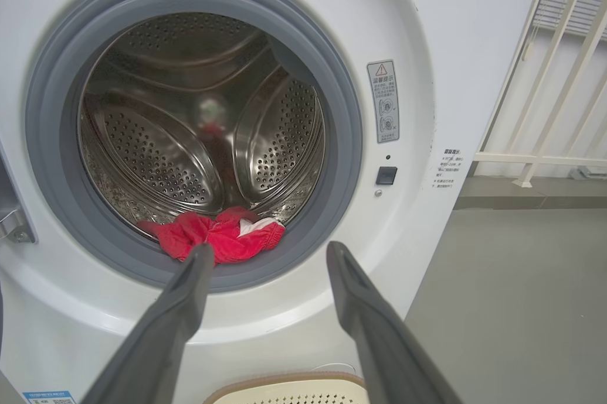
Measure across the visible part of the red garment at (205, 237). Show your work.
True size ~ 17.0 cm
Opposite edges: (160, 243), (284, 229)
Size in the image = sqrt((284 - 160)**2 + (243 - 229)**2) = 125 px
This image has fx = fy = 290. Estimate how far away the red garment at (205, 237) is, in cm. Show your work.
Depth = focal length * true size / size in the image = 290 * 17.0 / 125 = 39.4 cm
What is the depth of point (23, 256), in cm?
30.1
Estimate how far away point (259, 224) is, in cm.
40.2
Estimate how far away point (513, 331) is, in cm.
68.5
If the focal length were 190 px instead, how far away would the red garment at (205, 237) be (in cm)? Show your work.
Depth = focal length * true size / size in the image = 190 * 17.0 / 125 = 25.8 cm
